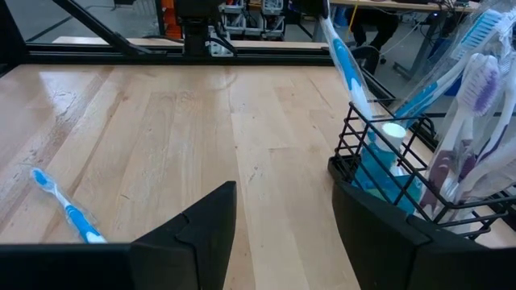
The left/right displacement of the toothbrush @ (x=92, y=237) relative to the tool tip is 16 centimeters left.
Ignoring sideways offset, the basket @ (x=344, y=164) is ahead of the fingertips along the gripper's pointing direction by 19 centimeters.
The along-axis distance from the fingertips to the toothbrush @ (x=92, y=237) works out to 10 centimeters.
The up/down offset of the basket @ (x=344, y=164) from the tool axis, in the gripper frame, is 8 centimeters down.
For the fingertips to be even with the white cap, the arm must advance 14 centimeters.
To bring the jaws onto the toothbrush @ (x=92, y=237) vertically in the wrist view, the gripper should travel 11 centimeters down.
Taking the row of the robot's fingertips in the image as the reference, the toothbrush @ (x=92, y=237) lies below it.
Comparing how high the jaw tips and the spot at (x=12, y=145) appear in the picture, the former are lower.
